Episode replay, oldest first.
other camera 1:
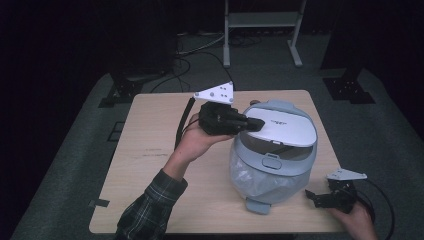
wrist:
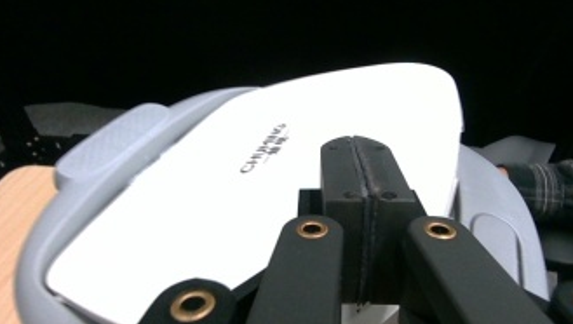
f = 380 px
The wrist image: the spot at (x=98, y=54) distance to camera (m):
1.49
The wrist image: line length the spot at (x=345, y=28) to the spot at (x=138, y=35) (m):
0.75
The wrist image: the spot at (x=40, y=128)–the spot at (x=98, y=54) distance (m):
0.52
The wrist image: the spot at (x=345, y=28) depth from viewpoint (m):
1.20
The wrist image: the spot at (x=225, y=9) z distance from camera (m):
1.25
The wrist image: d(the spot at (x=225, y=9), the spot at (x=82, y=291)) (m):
1.27
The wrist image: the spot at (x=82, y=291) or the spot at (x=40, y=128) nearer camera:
spot at (x=82, y=291)
